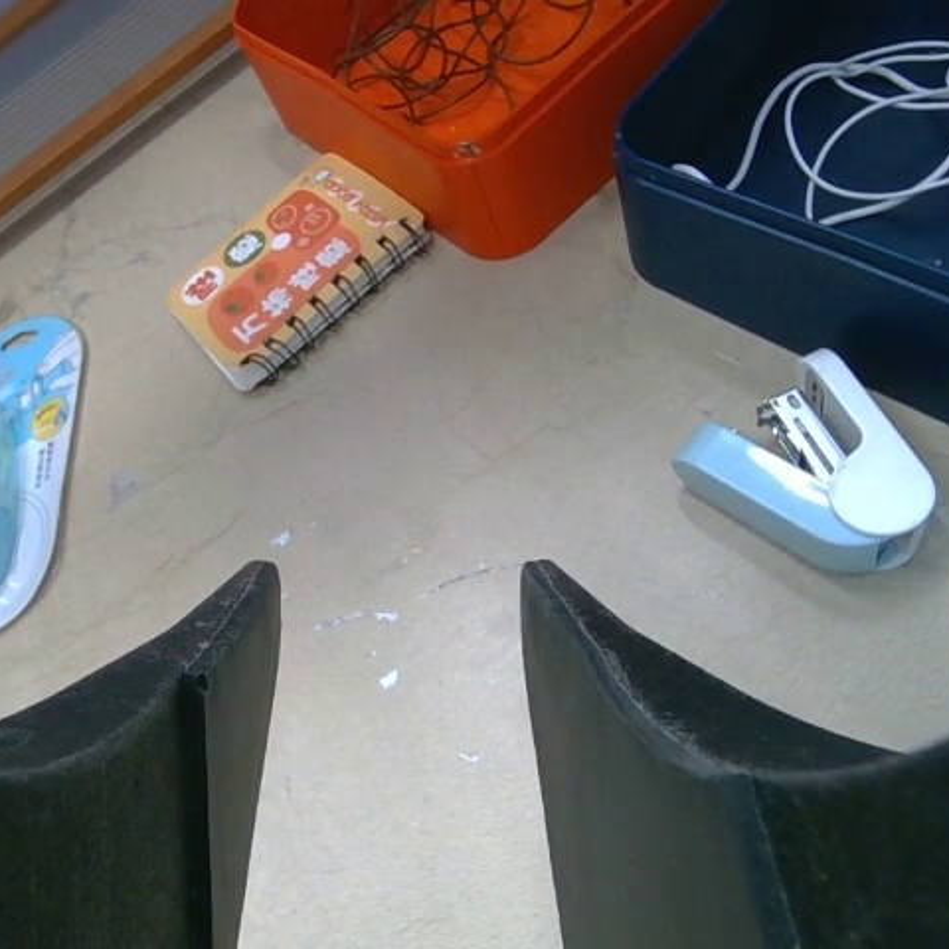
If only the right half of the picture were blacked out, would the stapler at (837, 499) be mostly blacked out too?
yes
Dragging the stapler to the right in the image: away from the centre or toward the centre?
away from the centre
